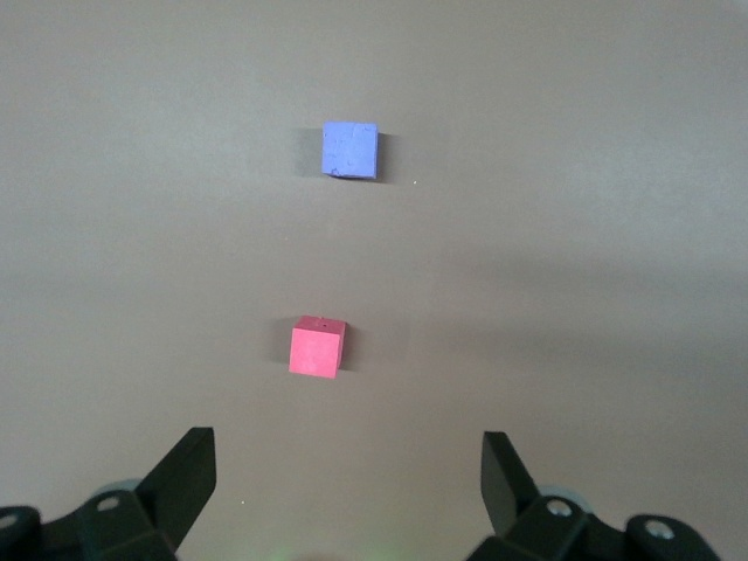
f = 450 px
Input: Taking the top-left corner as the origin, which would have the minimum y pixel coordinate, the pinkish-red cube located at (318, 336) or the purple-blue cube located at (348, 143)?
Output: the purple-blue cube
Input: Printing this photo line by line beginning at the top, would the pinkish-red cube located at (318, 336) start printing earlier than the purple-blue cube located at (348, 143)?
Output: no
